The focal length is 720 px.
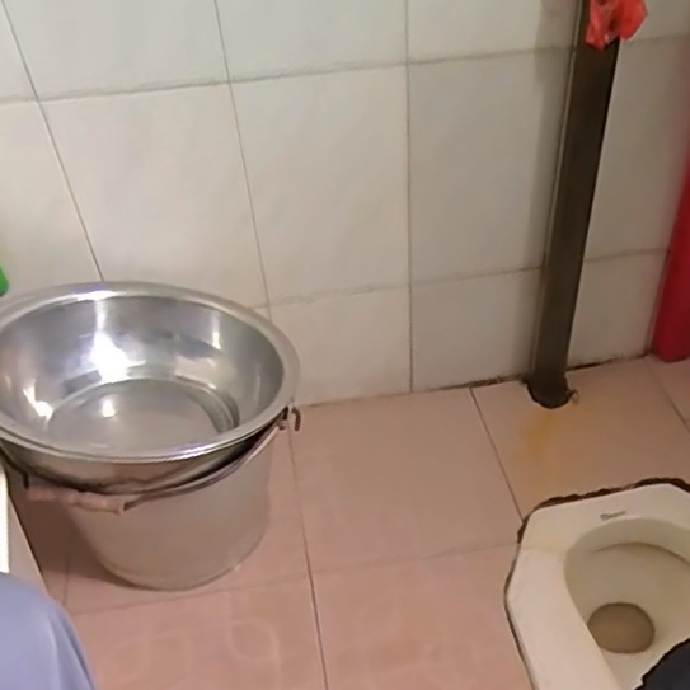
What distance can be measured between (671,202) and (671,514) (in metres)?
0.435

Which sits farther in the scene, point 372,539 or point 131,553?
point 372,539

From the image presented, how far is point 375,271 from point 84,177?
1.242 ft

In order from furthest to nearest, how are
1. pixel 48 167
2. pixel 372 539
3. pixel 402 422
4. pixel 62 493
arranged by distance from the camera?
pixel 402 422 → pixel 372 539 → pixel 48 167 → pixel 62 493

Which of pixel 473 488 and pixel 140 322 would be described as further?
pixel 473 488

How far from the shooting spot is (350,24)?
80.7cm

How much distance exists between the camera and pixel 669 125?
0.925m

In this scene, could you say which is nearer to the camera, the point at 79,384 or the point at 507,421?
the point at 79,384

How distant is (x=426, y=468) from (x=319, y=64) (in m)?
0.541

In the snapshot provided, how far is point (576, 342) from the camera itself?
1.132 meters

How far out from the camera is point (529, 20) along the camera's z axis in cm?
82.5

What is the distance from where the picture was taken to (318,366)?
1.038 metres

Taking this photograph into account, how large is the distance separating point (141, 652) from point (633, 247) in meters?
0.841

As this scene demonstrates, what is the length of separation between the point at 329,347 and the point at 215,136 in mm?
316

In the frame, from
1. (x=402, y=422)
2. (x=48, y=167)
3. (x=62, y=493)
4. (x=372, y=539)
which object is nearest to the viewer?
(x=62, y=493)

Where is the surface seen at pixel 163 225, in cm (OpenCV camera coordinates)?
(-23.5, -15.3, 98.2)

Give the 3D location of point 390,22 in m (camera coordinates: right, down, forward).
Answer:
(0.051, -0.348, 0.816)

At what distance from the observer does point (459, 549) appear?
0.933 meters

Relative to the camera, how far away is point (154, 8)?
0.971 meters

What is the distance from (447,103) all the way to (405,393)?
428 mm

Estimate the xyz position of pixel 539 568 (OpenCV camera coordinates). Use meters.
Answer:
(0.256, 0.295, 0.917)

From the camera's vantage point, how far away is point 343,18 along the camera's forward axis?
802 mm

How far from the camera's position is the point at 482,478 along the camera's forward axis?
1.020 metres
